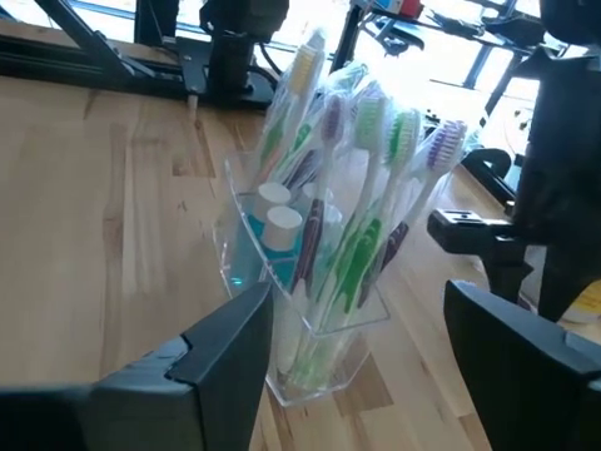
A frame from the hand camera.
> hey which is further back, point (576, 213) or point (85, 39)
Point (85, 39) is farther.
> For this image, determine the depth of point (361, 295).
238 millimetres.
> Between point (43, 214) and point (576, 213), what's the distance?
Approximately 398 millimetres.
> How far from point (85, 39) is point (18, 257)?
I get 302 millimetres.
